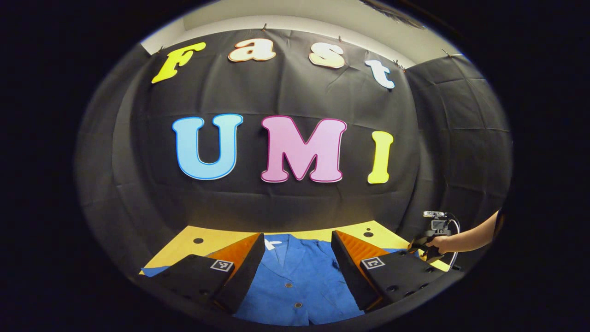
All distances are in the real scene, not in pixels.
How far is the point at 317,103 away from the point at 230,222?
28.37 inches

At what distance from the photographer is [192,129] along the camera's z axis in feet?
1.610

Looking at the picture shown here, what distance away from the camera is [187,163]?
1.713 feet

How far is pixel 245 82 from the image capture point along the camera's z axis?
0.477 meters

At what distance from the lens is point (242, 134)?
21.07 inches

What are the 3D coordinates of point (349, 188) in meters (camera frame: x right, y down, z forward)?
(0.253, 0.098, 0.653)

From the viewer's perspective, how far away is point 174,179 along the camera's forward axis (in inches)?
21.18

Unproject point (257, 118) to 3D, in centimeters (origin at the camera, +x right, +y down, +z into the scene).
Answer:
(-14.5, -23.0, 52.6)

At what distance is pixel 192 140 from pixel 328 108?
0.596 m

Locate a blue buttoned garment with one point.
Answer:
(295, 285)

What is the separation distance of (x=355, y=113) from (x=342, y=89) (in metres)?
0.137

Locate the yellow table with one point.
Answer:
[217, 237]

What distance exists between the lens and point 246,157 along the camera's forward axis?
0.559 metres

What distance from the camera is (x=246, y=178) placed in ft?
1.901

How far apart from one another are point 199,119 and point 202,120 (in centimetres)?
1.7

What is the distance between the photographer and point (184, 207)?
0.576 meters
